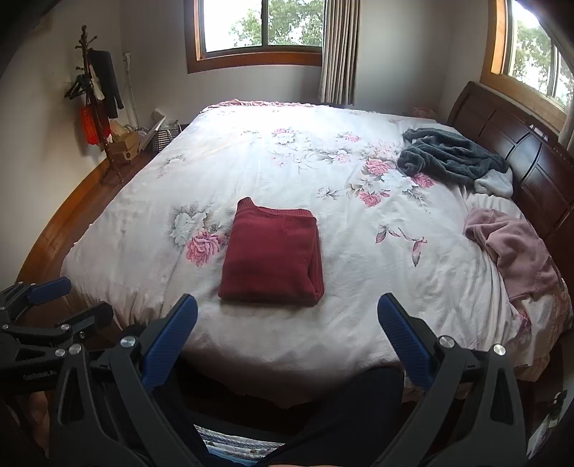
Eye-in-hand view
Which of these is closer to the viewer: the spot at (138,129) or the spot at (306,348)? Tell me briefly.

The spot at (306,348) is closer to the camera.

Which of these is closer to the viewer: the spot at (234,94) or the spot at (122,250)? Tell me briefly.

The spot at (122,250) is closer to the camera.

Which of these is closer to the viewer: the spot at (366,354) or the spot at (203,244)? Tell me briefly.

The spot at (366,354) is closer to the camera.

